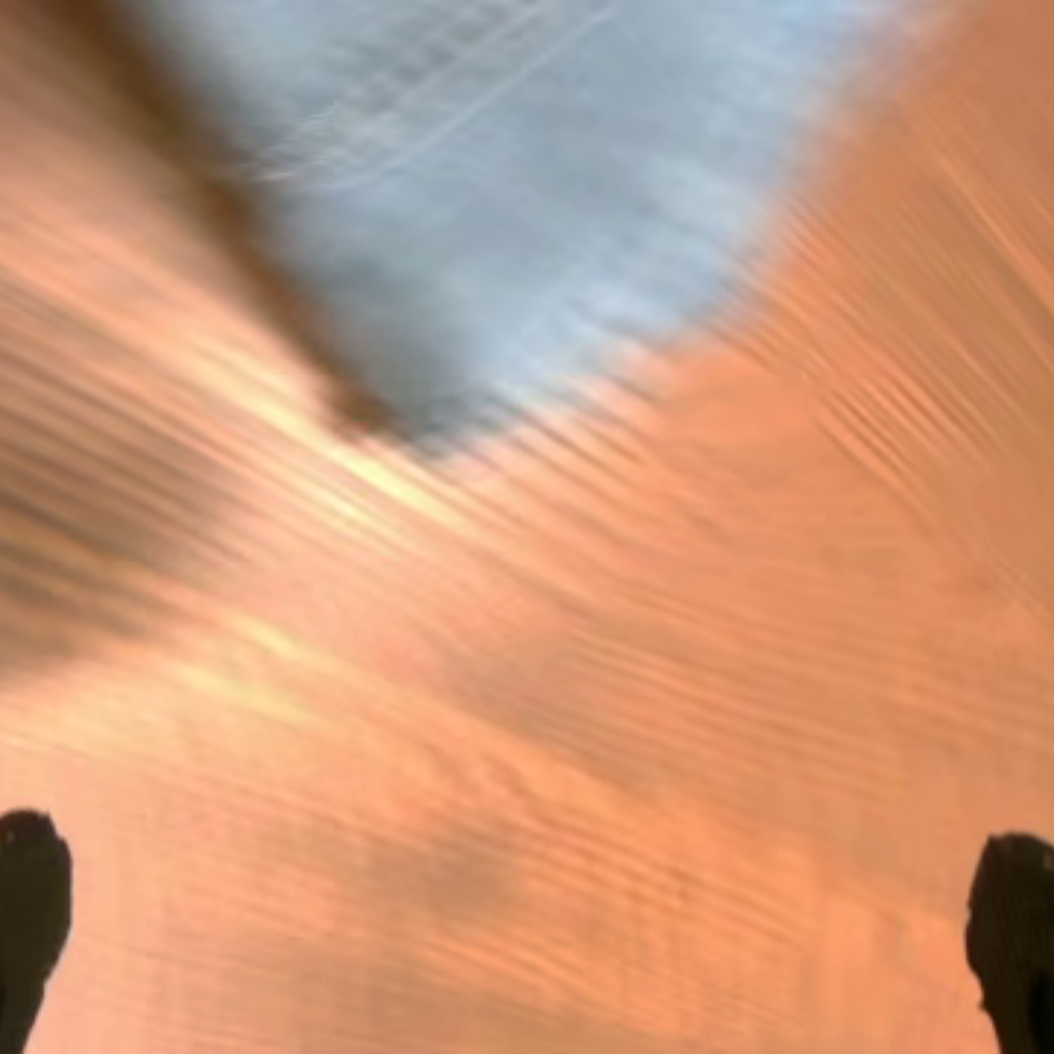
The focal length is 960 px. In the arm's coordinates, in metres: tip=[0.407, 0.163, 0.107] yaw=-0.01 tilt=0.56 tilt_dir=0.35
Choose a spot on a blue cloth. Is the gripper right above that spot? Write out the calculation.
Blue cloth: pixel (510, 165)
Spot straight below the gripper: (217, 551)
Offset right in the image ≈ 0.071 m
Offset up in the image ≈ 0.080 m
Image right, in the arm's axes = (cos(yaw), sin(yaw)) = (cos(-0.01), sin(-0.01)) = (1.000, -0.010)
Image up, in the arm's axes = (-sin(yaw), cos(yaw)) = (0.010, 1.000)
Move = offset right × image right + offset up × image up = 0.071 × (1.000, -0.010) + 0.080 × (0.010, 1.000) = (0.072, 0.079) m
New position = tip + move = (0.407, 0.163) + (0.072, 0.079) = (0.479, 0.242) m
Distance to move = √(0.072² + 0.079²) = 0.107 m
Lined up (within 0.02 m)? 0.107 ≥ 0.02, so no
